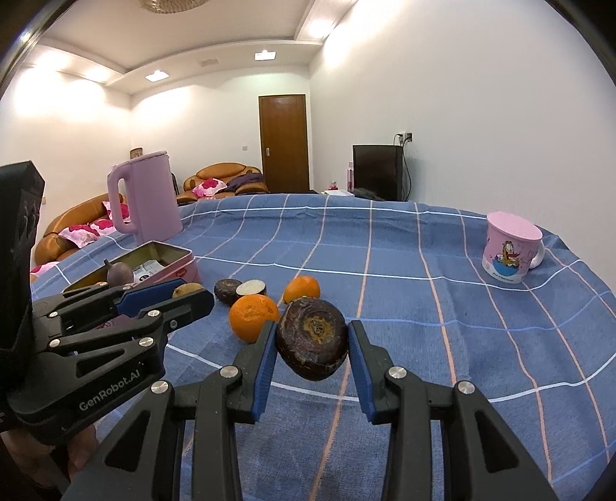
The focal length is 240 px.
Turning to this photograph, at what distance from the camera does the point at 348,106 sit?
2253 mm

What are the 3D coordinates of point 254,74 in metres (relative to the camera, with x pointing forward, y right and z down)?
(3.213, -1.035, -3.494)

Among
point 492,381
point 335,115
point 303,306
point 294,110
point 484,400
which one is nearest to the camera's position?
point 484,400

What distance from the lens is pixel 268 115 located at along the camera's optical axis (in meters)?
3.641

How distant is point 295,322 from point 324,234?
0.330 metres

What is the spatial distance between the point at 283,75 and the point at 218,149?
1886 mm

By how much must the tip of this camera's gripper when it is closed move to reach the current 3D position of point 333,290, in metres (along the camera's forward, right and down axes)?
(0.152, 0.025, -0.007)

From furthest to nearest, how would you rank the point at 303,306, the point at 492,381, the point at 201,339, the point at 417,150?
the point at 417,150, the point at 201,339, the point at 492,381, the point at 303,306

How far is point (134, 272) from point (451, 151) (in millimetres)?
1491

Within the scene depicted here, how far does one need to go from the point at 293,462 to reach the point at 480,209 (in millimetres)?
1294

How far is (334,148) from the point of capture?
297.0cm

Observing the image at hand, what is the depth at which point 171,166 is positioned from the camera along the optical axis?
11.602ft

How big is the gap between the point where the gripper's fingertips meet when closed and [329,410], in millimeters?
67

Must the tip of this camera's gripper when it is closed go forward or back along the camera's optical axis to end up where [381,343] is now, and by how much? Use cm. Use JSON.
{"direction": "forward", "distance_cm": 6.7}

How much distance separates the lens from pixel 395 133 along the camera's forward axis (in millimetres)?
1566

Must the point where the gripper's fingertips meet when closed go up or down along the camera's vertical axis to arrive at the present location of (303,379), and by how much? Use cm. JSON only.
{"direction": "down", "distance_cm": 5.2}

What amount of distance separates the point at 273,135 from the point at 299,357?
177.10 inches

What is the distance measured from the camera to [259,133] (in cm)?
374.9

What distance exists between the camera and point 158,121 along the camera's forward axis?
309.8cm

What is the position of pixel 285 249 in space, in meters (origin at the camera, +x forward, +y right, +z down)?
(0.391, -0.043, -0.027)

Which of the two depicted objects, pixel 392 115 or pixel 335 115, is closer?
pixel 392 115

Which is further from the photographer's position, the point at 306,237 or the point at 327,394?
the point at 306,237

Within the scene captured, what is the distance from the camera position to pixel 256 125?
144.41 inches

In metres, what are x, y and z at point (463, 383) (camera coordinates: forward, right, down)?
(0.063, 0.054, 0.042)

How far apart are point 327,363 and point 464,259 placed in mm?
343

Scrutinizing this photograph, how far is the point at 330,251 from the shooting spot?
1.237ft

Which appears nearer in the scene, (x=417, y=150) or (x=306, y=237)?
(x=306, y=237)
